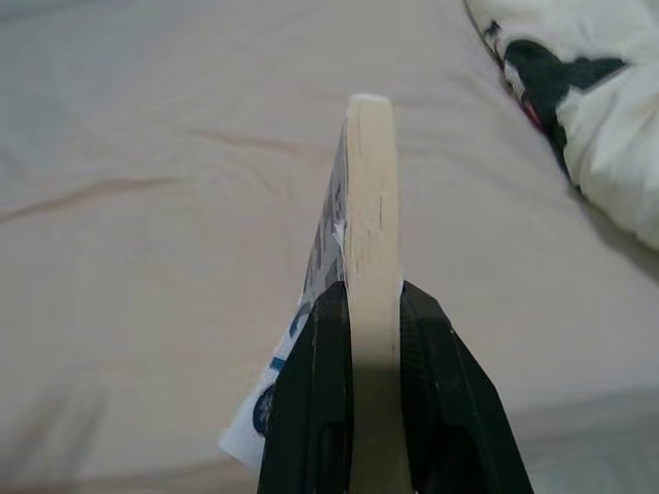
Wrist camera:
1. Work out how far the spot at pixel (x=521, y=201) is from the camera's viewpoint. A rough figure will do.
0.39m from the camera.
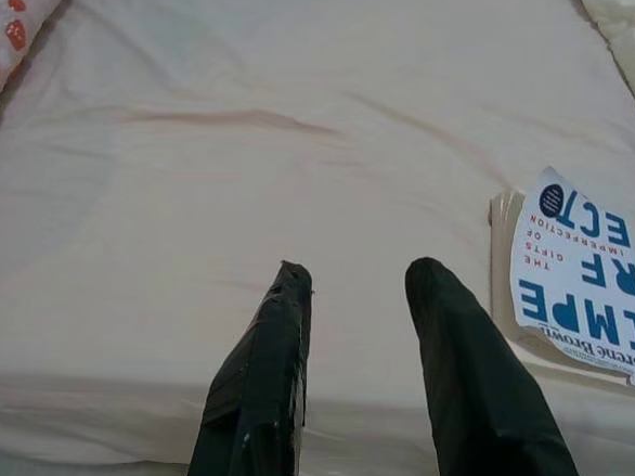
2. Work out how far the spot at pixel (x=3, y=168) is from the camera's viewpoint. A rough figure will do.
0.49m from the camera.
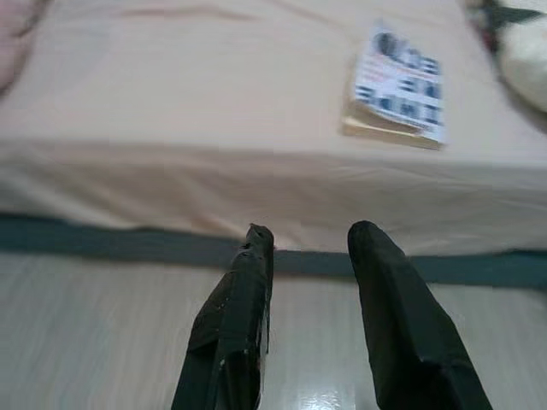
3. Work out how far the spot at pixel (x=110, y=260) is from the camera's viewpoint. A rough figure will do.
0.87m from the camera.
